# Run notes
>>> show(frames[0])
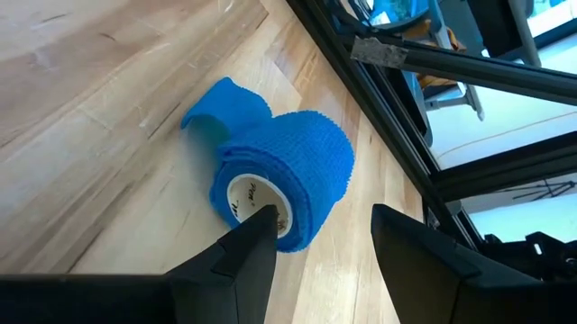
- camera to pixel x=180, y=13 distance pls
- 160 mm
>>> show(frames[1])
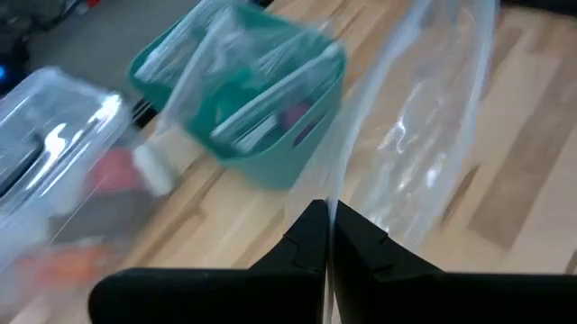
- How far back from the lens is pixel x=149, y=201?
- 412 mm
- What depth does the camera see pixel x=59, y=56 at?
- 2101 mm
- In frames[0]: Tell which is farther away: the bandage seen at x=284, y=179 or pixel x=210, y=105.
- pixel x=210, y=105
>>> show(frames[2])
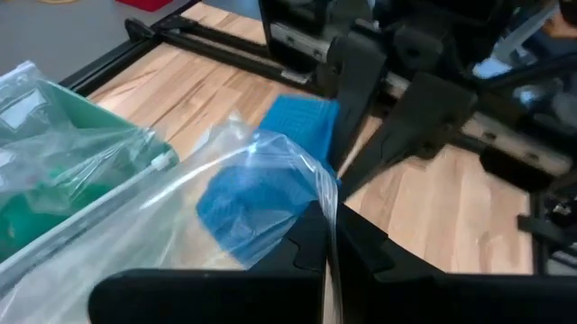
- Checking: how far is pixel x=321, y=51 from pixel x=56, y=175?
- 237 mm
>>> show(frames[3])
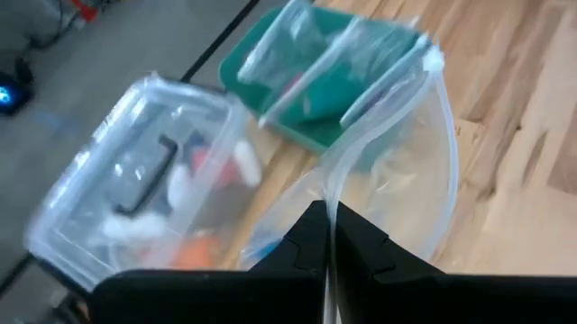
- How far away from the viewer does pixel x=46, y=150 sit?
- 1796 mm
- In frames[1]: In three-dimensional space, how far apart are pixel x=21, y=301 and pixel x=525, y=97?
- 641 mm
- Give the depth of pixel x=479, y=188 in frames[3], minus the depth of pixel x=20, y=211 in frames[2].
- 128 mm
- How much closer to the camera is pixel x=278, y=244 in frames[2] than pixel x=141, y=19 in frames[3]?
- 2117 mm
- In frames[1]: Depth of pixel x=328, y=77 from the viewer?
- 309 mm
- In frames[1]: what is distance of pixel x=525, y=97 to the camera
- 379 mm
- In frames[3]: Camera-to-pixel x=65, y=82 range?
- 2067 mm
